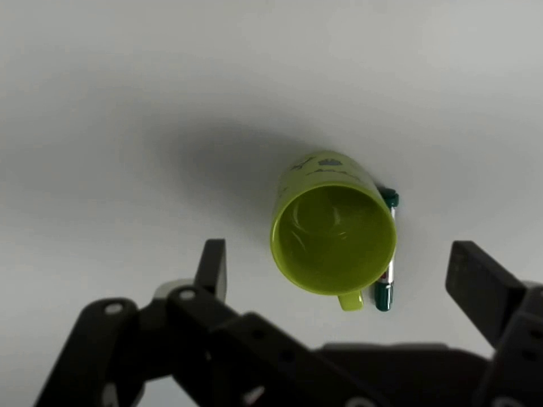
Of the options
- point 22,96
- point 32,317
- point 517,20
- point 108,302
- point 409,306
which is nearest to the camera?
point 108,302

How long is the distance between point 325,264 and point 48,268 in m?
0.286

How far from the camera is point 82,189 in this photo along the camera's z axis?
1.270 feet

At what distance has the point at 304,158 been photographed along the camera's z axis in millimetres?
351

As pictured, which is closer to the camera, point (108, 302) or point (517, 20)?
point (108, 302)

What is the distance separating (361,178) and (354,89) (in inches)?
3.59

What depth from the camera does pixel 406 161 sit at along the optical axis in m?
0.356

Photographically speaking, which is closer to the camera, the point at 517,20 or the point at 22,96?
the point at 517,20

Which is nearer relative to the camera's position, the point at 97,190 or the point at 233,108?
the point at 233,108

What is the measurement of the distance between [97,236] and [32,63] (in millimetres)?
164

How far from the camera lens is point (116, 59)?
0.346 metres

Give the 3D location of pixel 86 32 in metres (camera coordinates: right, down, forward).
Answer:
(-0.153, -0.141, 0.340)

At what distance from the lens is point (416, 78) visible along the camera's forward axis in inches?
13.14

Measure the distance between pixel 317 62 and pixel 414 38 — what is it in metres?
0.076

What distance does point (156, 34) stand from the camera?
0.337 meters

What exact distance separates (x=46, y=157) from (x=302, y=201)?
0.238 metres

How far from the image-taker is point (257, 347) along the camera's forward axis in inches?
3.44

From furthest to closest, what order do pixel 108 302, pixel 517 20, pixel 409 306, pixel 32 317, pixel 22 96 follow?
pixel 32 317, pixel 409 306, pixel 22 96, pixel 517 20, pixel 108 302

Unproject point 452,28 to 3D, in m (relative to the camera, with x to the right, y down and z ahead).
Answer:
(0.138, -0.134, 0.321)

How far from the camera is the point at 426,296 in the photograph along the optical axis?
1.309 ft

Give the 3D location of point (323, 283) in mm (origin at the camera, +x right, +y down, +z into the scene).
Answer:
(38, 58, 304)

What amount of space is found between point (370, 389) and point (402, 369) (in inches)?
0.73

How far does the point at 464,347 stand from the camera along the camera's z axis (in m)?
0.415
